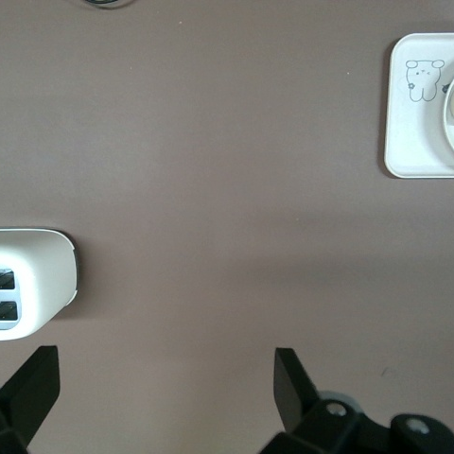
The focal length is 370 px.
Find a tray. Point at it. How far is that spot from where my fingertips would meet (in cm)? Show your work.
Where the fingertips would meet: pixel (166, 369), depth ≈ 16.4 cm
Tray: pixel (427, 61), depth ≈ 57.3 cm
Forward = object depth − fingertip depth = 57.3 − 16.4 = 40.9 cm
Right of the fingertips ≈ 38.5 cm
Down from the fingertips ≈ -33.1 cm
Total distance = √(forward² + right² + down²) = √(40.9² + 38.5² + (-33.1)²) = 65.2 cm
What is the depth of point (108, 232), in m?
0.618
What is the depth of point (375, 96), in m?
0.584
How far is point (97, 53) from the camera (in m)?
0.580
